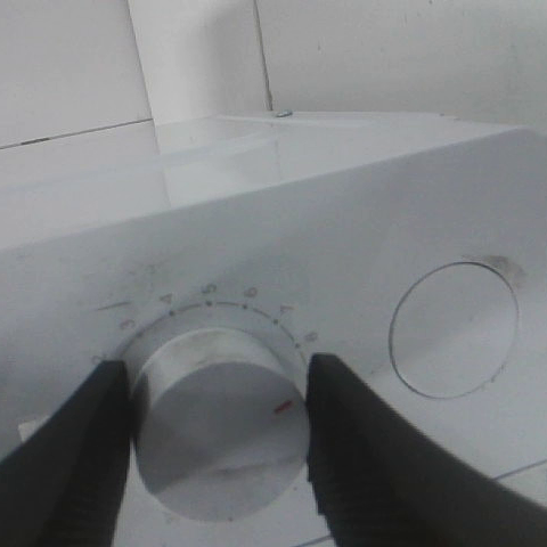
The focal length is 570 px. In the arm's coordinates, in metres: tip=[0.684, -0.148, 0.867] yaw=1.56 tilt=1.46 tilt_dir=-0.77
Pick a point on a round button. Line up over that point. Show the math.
Round button: at (452, 329)
Going straight down, the gripper lands at: (208, 401)
Error right in the picture ~ -0.008 m, after correcting for the viewing angle (in raw pixels, the point is right of the landing spot)
Error up in the picture ~ -0.009 m, after correcting for the viewing angle (in raw pixels, the point is above the landing spot)
Picture right, in the arm's axes = (cos(yaw), sin(yaw)) = (cos(1.56), sin(1.56)) = (0.011, 1.000)
Picture up, in the arm's axes = (-sin(yaw), cos(yaw)) = (-1.000, 0.011)
Move = error right * picture right + error up * picture up = -0.008 * (0.011, 1.000) + (-0.009) * (-1.000, 0.011) = (0.009, -0.008) m
Goal = tip + move = (0.684, -0.148) + (0.009, -0.008) = (0.693, -0.156) m
Length of the move = sqrt(0.009**2 + (-0.008)**2) = 0.012 m
Lined up already (within 0.02 m)? 0.012 < 0.02, so yes
